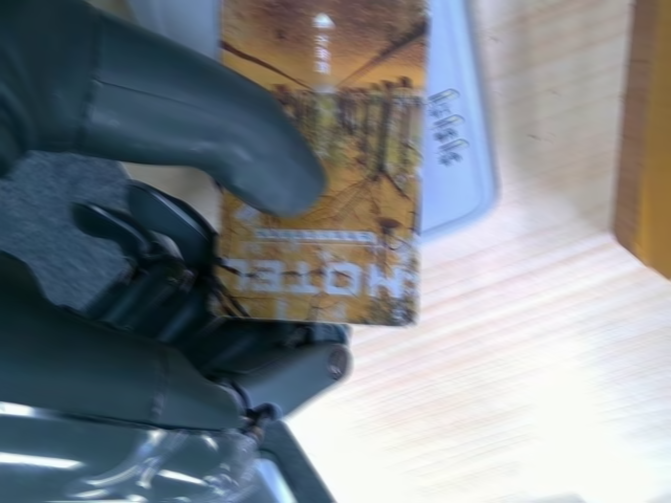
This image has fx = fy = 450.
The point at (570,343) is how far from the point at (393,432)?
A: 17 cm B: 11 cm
B
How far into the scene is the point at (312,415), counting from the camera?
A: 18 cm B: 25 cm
B
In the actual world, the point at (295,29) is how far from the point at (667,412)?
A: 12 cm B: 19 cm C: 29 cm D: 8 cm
C
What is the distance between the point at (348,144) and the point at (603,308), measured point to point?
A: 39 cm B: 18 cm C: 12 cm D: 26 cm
B
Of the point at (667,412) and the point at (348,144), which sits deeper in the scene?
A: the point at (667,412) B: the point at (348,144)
A
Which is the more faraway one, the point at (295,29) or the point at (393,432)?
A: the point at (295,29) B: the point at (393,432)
B
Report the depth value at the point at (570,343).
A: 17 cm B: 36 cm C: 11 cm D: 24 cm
D
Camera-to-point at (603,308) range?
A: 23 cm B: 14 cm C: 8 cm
A
